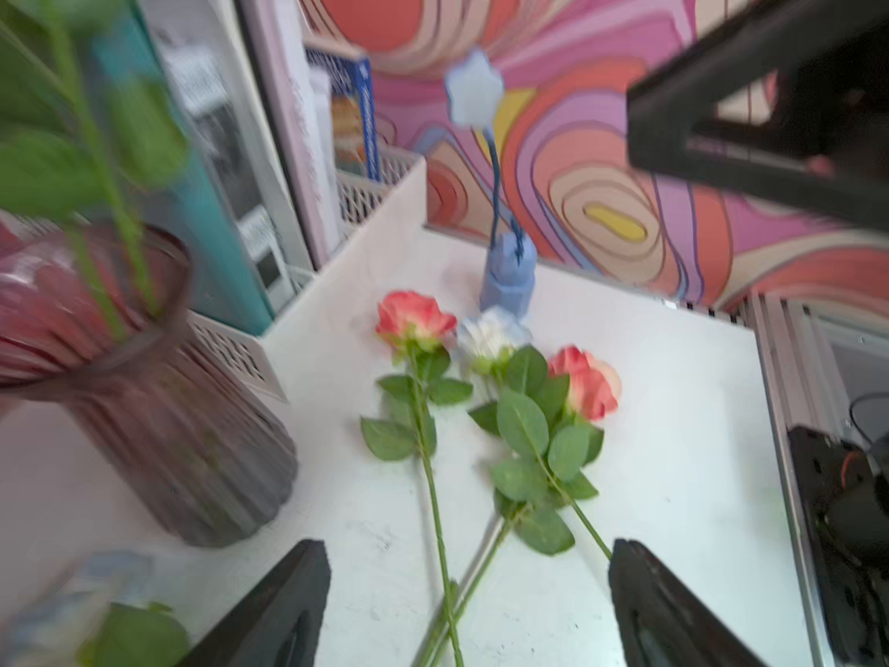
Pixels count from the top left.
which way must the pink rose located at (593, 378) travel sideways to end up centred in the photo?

left

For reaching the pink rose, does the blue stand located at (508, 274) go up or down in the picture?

down

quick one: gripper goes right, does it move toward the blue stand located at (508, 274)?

yes

